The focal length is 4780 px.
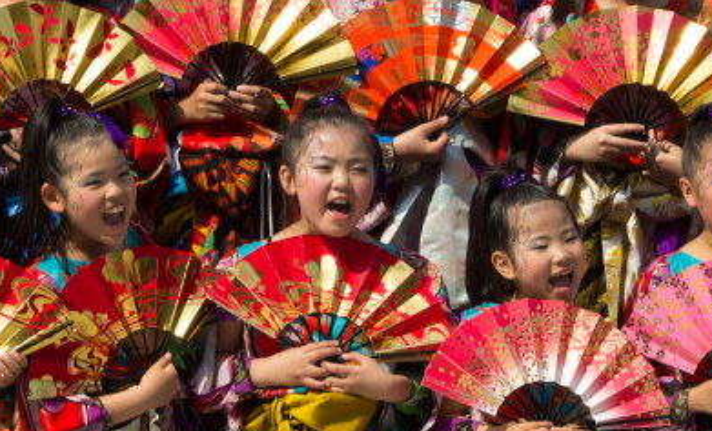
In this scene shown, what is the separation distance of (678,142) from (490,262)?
1150mm

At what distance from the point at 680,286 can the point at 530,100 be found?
1.76m

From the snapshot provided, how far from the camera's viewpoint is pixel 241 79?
48.9 feet

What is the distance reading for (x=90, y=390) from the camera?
43.1 ft

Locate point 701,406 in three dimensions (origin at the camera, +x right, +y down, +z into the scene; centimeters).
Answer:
(95, 52, 1310)

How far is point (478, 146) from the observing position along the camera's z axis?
15.2m

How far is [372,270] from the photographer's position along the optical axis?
13387mm

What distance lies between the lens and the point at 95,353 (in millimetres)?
13122

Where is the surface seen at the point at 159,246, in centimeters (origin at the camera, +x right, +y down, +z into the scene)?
(-57, 9, 1397)

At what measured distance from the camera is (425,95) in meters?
14.9

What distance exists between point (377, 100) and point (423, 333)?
169cm

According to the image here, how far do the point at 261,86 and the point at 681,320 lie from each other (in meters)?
2.17

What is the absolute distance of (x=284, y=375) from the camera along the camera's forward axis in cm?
1316

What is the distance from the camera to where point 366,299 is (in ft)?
43.6

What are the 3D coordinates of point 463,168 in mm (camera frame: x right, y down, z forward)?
(338, -149, 15056)

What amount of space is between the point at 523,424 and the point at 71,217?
1643 millimetres

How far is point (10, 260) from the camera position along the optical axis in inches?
541

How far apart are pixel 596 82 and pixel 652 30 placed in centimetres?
24
